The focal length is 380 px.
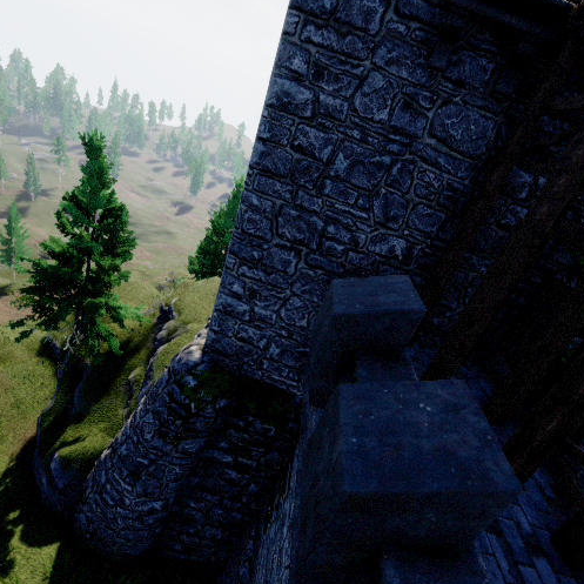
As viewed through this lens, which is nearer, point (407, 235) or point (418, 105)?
point (418, 105)

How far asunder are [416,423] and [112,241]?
14.9 metres

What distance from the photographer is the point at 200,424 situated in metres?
10.3

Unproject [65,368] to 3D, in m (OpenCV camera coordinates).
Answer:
(-9.95, 3.40, 16.47)

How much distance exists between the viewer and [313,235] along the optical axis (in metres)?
8.81

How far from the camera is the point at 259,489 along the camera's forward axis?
11630 millimetres

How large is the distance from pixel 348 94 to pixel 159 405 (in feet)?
29.7

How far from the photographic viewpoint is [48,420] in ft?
49.0

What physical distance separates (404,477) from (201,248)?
3216 centimetres

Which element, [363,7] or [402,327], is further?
[363,7]

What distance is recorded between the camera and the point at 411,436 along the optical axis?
10.4 ft

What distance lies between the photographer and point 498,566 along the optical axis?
4264 millimetres

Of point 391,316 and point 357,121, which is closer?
point 391,316

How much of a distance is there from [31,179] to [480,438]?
9865cm

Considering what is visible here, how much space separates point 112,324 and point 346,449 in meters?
17.8

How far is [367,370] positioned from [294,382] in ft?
17.9

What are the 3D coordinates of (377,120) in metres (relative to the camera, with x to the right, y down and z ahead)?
(1.71, -3.37, 7.75)

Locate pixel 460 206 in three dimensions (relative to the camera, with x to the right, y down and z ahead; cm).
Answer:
(356, -179, 808)

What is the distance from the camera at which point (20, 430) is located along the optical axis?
1608 centimetres

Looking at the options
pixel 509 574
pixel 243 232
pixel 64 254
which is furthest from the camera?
pixel 64 254

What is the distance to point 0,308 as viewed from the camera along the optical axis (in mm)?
39694

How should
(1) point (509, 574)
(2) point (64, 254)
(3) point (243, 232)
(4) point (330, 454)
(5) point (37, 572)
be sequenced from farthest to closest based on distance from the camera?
(2) point (64, 254) > (5) point (37, 572) > (3) point (243, 232) > (1) point (509, 574) > (4) point (330, 454)

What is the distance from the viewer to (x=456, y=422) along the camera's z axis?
3.28 meters
